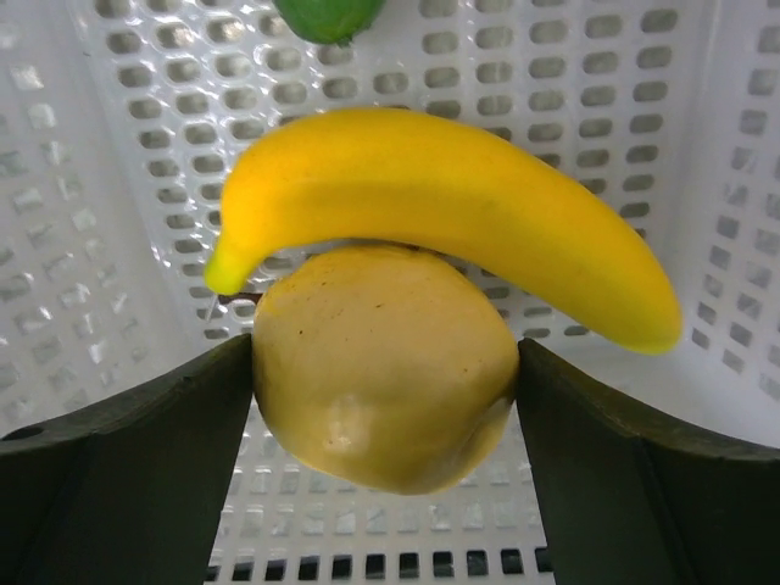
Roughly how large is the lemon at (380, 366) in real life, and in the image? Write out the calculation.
Physical size: about 7.3 cm
Endpoints: (252, 339), (513, 394)
Size in pixels = sqrt((513 - 252)^2 + (394 - 339)^2) = 267 px
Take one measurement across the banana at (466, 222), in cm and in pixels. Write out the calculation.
Physical size: about 13.0 cm
Endpoints: (223, 189), (649, 248)
Size in pixels = sqrt((649 - 223)^2 + (248 - 189)^2) = 430 px
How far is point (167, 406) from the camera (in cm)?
9.4
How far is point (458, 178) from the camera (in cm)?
12.4
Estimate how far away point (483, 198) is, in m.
0.127
